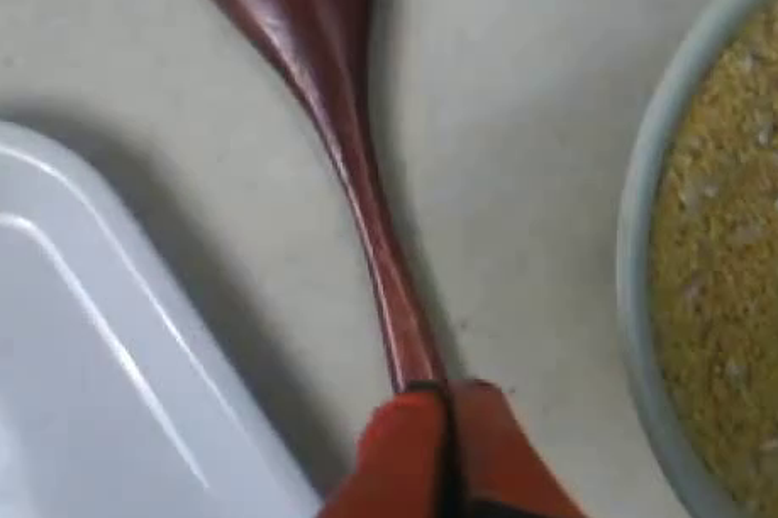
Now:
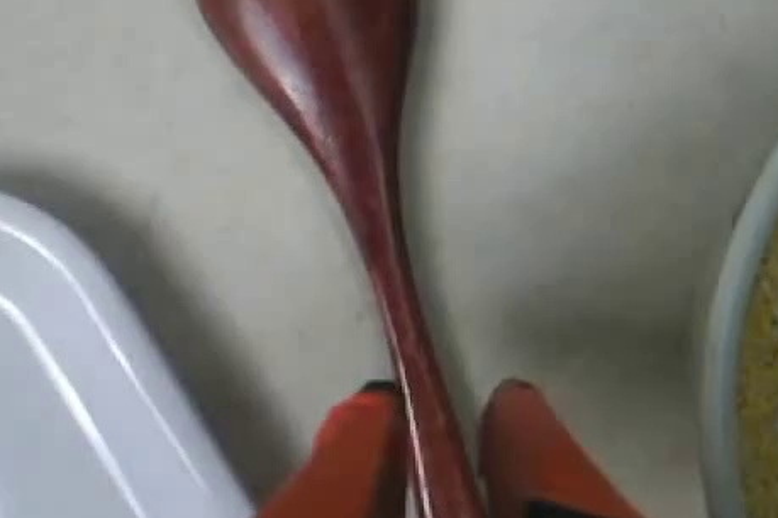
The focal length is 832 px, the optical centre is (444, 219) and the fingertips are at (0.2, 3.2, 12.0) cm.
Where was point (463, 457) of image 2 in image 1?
[433, 352]
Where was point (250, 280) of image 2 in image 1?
[242, 203]
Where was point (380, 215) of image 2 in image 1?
[352, 140]
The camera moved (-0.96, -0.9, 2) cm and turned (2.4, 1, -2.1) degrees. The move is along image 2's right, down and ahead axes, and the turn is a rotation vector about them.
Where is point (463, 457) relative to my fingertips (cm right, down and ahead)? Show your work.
Match in image 1: (433, 352)
Lens distortion: small
Corrected for the turn = (433, 352) rotated by (-2.4, -1, 2.1) degrees = (413, 387)
Shift in y = 387 - 457 = -70 px
Pixels from centre = 387 - 219 = 168 px
Depth = (focal length × move down - pixels from centre × move ahead) / shift = (832 × (-0.9) - 168 × 2) / (-70) = (-748.8 - 336) / (-70) = -1084.8 / (-70) = 15.5 cm
Right of the camera = (x - centre x) × depth / focal length = (463 - 444) × 15.5 / 832 = 0.4 cm
Down from the camera = (y - centre y) × depth / focal length = (457 - 219) × 15.5 / 832 = 4.4 cm
Offset = (right, down, depth) - fingertips = (0.4, 4.4, 15.5) - (0.2, 3.2, 12.0) = (0.2, 1.2, 3.5) cm
Would the fingertips close on that exact spot? no
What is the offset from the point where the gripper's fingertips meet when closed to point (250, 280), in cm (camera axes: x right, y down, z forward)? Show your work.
Match in image 1: (242, 203)
Lens distortion: small
Corrected for the turn = (242, 203) rotated by (-2.4, -1, 2.1) degrees = (227, 230)
Shift in y = 230 - 280 = -50 px
Pixels from centre = 230 - 219 = 11 px
Depth = (focal length × move down - pixels from centre × move ahead) / shift = (832 × (-0.9) - 11 × 2) / (-50) = (-748.8 - 22) / (-50) = -770.8 / (-50) = 15.4 cm
Right of the camera = (x - centre x) × depth / focal length = (250 - 444) × 15.4 / 832 = -3.6 cm
Down from the camera = (y - centre y) × depth / focal length = (280 - 219) × 15.4 / 832 = 1.1 cm
Offset = (right, down, depth) - fingertips = (-3.6, 1.1, 15.4) - (0.2, 3.2, 12.0) = (-3.8, -2.1, 3.4) cm
Would the fingertips close on that exact spot? no
